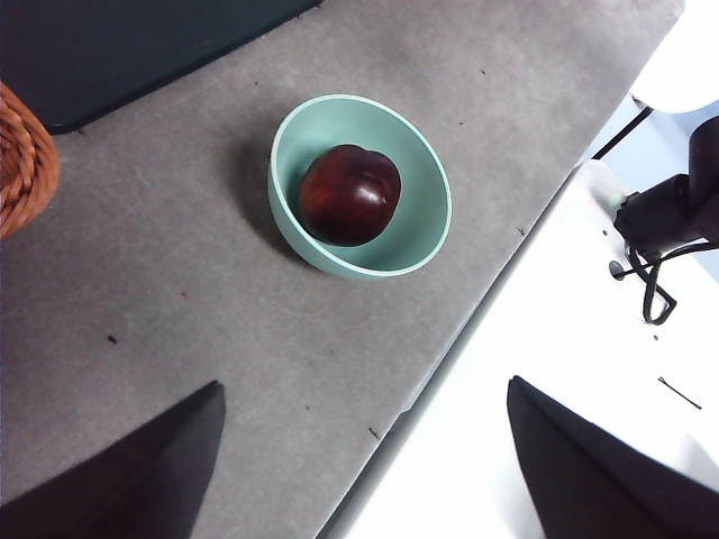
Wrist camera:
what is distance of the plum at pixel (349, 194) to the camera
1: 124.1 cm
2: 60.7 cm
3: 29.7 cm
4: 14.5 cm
3
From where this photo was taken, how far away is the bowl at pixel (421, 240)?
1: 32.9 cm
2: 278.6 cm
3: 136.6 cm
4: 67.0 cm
1
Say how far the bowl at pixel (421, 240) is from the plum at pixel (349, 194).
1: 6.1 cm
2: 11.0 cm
1
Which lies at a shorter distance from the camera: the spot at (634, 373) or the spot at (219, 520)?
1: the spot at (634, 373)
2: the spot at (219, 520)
2
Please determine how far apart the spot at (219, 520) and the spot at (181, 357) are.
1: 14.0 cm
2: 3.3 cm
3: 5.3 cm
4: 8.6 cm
4
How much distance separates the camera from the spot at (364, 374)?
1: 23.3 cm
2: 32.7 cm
2
